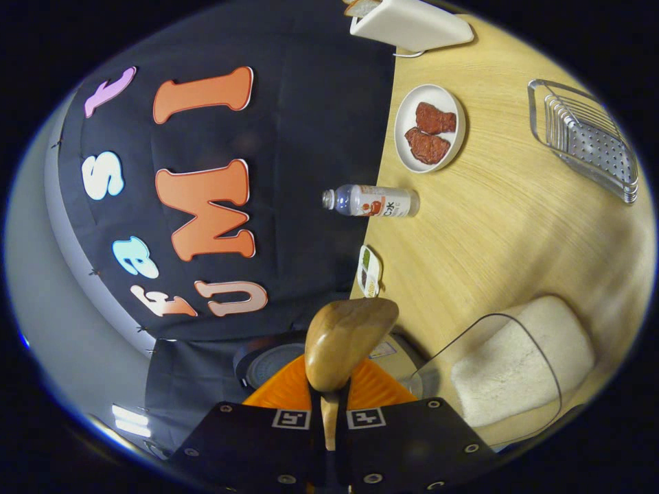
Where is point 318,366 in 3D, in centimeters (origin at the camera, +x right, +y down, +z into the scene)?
(-0.5, 5.9, 8.2)

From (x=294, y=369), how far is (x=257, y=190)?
1.937ft

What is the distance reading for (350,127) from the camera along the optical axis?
52.8cm

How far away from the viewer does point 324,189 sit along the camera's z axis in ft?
2.09

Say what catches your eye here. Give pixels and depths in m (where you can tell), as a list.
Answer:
- cooker [270,360]: 0.391 m
- drink bottle [373,201]: 0.385 m
- toaster [410,24]
- small dish [368,269]: 0.680 m
- wooden table [503,226]: 0.222 m
- wooden spoon [349,339]: 0.079 m

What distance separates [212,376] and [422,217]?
50.73 inches

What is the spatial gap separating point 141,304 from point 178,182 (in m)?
0.69

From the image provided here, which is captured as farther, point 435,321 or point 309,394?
point 435,321

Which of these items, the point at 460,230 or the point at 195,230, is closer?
the point at 460,230

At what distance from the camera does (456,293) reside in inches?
12.67

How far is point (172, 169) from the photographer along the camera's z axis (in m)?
0.48

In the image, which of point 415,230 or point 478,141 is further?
point 415,230

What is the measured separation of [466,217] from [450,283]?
5.20 inches

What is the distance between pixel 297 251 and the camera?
75.2cm

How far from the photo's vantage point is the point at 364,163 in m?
0.61

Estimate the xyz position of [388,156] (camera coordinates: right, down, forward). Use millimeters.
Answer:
(155, -273, 523)

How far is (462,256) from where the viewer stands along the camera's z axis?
0.31 metres

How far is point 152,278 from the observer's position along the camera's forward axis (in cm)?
65.5
